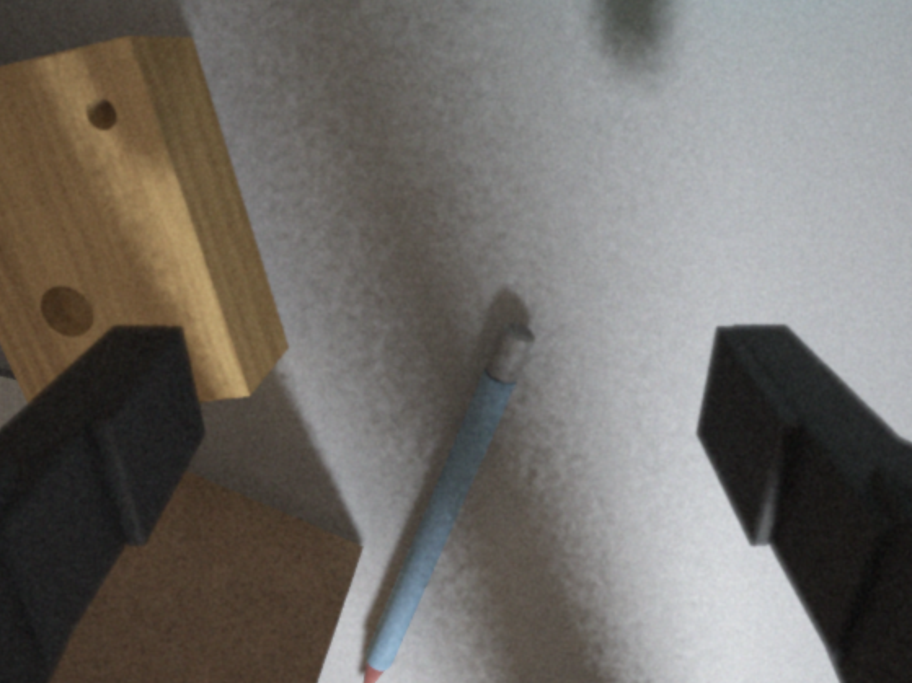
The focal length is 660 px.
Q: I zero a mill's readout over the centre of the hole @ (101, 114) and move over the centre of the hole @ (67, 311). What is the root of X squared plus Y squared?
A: approximately 4.4 cm
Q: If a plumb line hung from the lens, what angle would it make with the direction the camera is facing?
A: approximately 26 degrees
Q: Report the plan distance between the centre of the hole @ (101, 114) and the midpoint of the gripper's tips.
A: approximately 8.0 cm
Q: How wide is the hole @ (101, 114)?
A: approximately 0.6 cm
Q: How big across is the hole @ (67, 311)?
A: approximately 1.2 cm
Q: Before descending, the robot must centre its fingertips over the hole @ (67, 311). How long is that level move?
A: approximately 8.5 cm
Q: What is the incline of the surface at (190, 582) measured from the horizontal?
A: approximately 90 degrees
